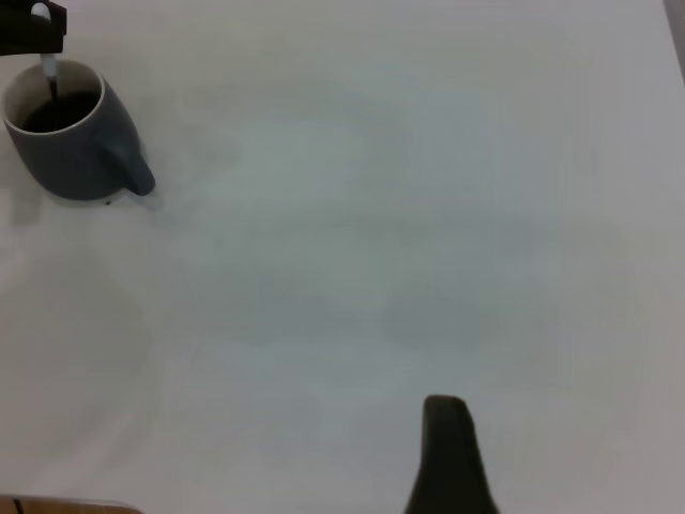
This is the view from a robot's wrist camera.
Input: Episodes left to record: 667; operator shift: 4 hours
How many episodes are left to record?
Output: 667 episodes
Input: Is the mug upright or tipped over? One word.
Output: Upright
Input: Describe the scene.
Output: A pale, mostly empty tabletop is seen from above, with a dark grey mug near the upper left corner. A slim black-and-white object reaches into the mug, beside a black shape at the photo's edge. A dark, blurry finger-like shape rises from the bottom edge, and a bit of brown surface shows at the lower left.
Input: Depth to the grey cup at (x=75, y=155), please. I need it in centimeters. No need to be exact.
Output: Looks like 53 centimetres.
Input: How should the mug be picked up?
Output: Grip it by the handle or around its sides and keep it level, in case there is liquid inside.
